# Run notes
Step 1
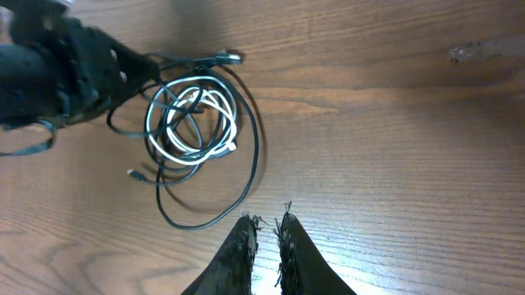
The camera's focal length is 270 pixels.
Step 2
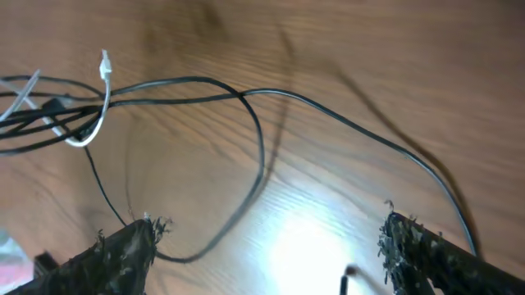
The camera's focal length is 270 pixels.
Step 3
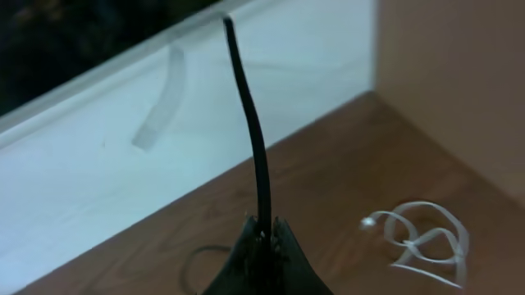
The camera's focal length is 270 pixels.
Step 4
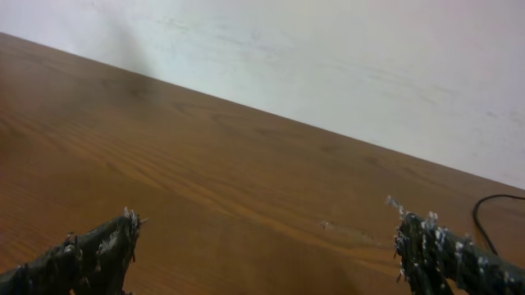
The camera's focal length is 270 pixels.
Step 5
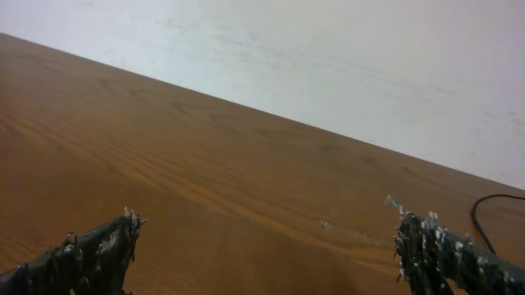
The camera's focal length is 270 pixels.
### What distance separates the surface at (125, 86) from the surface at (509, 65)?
It's about 77.5 centimeters.

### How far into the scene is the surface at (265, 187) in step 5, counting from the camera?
Depth: 39.9 centimeters.

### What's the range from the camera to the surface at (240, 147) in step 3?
69.4 centimeters, roughly.

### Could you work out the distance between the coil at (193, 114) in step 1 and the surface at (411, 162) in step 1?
About 25.4 centimeters.

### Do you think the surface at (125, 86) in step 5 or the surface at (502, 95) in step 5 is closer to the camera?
It looks like the surface at (502, 95) in step 5 is nearer.

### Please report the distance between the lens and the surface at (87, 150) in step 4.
Roughly 39.3 centimeters from the viewpoint.

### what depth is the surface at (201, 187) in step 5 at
37.2 centimeters, roughly.

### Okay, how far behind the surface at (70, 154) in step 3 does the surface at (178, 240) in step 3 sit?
I'd say 15.1 centimeters.

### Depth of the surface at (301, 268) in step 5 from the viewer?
Its depth is about 29.1 centimeters.

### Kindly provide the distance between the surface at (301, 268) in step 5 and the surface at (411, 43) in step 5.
Just about 45.7 centimeters.

